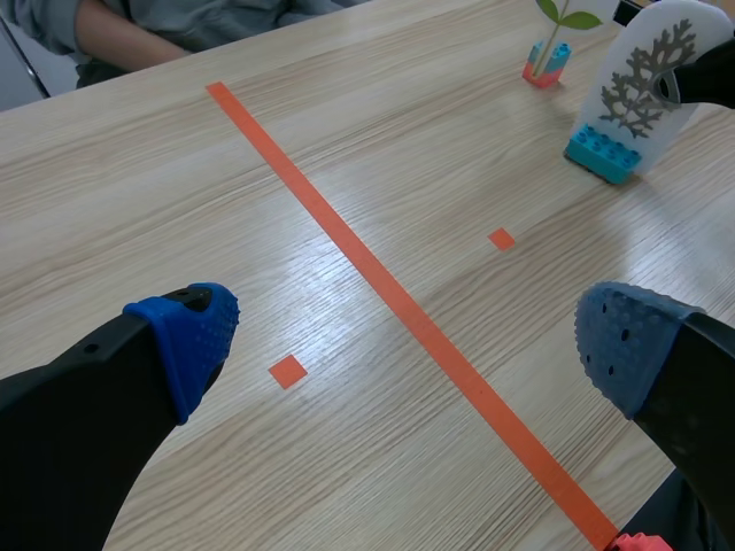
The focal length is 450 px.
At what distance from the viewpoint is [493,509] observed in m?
0.278

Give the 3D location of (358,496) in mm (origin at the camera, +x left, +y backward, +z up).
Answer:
(8, -277, -131)

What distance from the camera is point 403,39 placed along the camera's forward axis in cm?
56.3

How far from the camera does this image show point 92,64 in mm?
631

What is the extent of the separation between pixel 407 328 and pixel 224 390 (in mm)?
138

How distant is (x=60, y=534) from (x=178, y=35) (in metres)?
0.737

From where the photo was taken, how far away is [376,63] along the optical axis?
532 millimetres

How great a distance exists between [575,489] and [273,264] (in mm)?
270

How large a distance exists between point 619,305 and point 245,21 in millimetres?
724

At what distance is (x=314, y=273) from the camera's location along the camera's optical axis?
365mm

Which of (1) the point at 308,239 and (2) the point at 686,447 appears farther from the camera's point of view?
(1) the point at 308,239

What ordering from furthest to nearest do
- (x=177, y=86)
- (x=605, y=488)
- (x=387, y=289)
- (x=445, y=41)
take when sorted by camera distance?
1. (x=445, y=41)
2. (x=177, y=86)
3. (x=387, y=289)
4. (x=605, y=488)

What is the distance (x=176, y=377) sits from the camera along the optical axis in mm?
91

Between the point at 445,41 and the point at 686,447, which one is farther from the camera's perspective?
the point at 445,41

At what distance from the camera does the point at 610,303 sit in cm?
9.7

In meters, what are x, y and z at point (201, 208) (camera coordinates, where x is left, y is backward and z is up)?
(0.149, -0.395, 0.067)

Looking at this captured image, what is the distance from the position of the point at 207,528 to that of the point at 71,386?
0.788 feet

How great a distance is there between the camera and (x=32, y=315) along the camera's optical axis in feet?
1.084

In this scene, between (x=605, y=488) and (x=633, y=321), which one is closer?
(x=633, y=321)

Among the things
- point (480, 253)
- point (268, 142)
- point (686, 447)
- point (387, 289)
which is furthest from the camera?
point (268, 142)

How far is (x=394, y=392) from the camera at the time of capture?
315 mm

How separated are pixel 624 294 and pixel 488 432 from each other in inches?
9.23

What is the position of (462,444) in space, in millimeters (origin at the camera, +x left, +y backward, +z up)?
(-60, -298, -106)
